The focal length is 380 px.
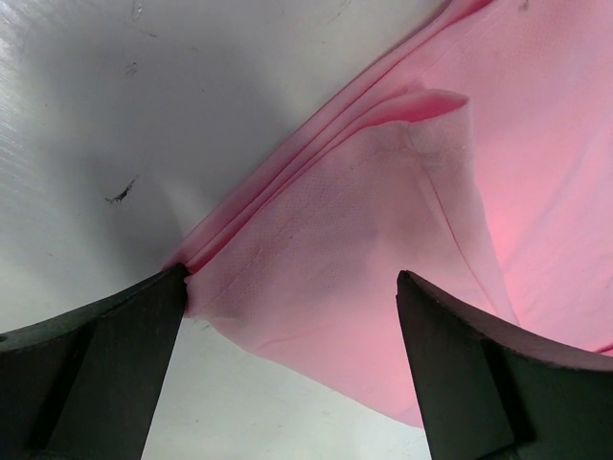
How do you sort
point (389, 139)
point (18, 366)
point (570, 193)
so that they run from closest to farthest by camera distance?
point (18, 366)
point (389, 139)
point (570, 193)

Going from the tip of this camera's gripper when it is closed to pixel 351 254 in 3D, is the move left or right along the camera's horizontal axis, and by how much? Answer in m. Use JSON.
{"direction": "right", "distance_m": 0.027}

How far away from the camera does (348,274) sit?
182 mm

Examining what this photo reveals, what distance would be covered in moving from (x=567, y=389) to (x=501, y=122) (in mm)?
132

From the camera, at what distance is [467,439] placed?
0.084 meters

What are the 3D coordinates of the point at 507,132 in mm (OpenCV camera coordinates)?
(87, -43, 161)

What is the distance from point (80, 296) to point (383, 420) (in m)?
0.267

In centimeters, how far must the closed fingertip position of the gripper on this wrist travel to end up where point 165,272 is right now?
4.7

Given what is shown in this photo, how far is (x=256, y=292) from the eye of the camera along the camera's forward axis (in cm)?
16.6

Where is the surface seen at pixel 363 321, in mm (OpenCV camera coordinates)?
(33, 50, 210)

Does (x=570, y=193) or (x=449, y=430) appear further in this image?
(x=570, y=193)

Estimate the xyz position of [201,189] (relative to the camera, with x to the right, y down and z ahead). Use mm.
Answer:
(-36, -15, 132)

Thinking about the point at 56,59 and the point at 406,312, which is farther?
the point at 406,312

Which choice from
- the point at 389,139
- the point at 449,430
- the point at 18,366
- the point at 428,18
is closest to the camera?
the point at 18,366

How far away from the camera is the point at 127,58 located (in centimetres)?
10.1

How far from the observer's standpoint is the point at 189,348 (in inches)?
7.16

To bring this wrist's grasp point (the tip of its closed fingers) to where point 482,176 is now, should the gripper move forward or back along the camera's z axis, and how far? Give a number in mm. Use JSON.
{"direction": "forward", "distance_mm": 23}

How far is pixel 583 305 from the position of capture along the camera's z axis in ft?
0.983

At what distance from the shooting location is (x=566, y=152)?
0.593ft

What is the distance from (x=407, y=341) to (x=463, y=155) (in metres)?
0.077

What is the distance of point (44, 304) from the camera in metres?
0.141

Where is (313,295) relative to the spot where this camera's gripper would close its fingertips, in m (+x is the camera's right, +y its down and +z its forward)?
(0.010, 0.013, 0.033)

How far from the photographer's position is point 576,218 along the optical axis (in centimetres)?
21.9

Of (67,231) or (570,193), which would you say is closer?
(67,231)

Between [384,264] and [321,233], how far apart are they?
0.043 m

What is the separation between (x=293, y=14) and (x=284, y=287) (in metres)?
0.109

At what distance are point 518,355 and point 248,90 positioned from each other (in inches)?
3.93
